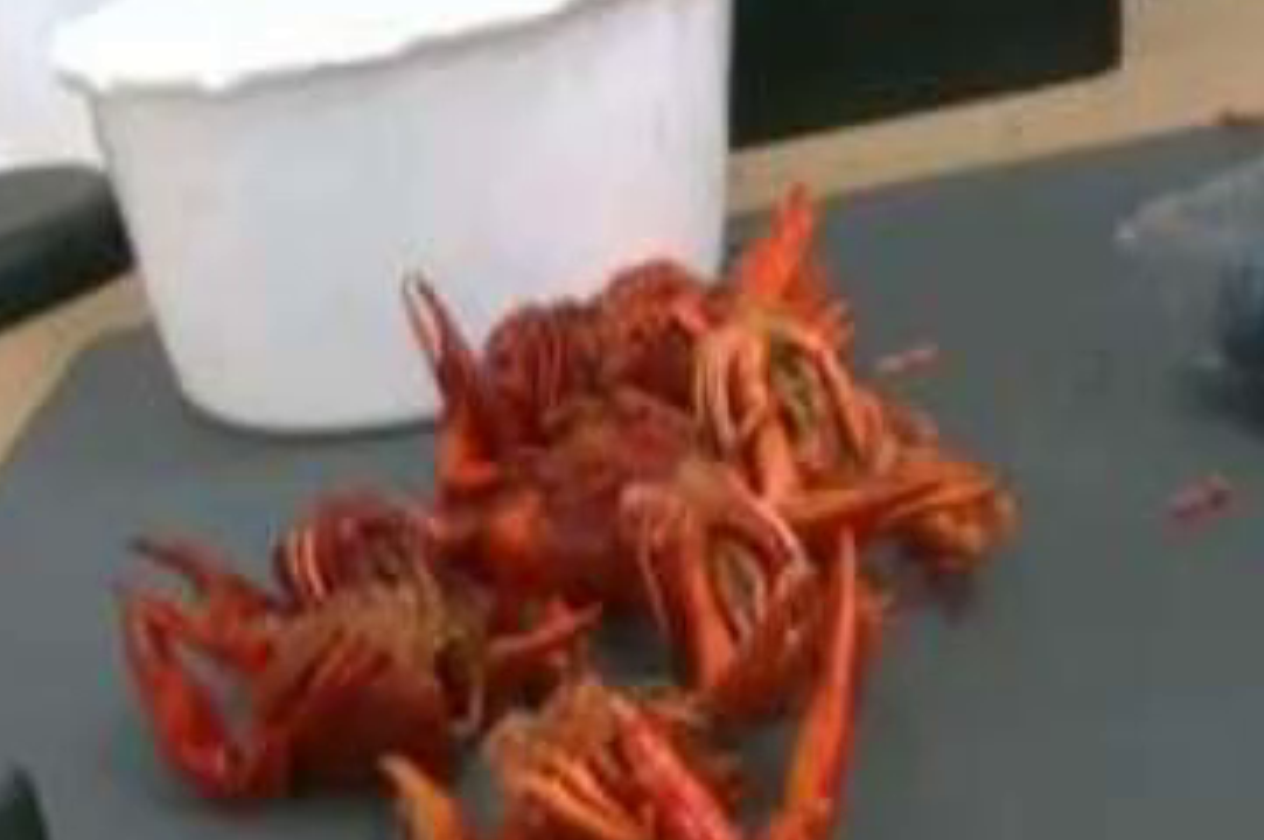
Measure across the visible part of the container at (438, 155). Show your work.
Physical span ≈ 18.5 cm
Edges: (136, 240), (726, 75)
Apparent span = √((726 − 136)² + (240 − 75)²) = 613 px
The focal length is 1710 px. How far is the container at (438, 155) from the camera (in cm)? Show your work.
Depth = focal length × physical span / apparent span = 1710 × 18.5 / 613 = 51.6 cm
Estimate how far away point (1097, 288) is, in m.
0.514
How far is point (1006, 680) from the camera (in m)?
0.345
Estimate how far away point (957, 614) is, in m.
0.370
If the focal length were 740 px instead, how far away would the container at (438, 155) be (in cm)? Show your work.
Depth = focal length × physical span / apparent span = 740 × 18.5 / 613 = 22.3 cm
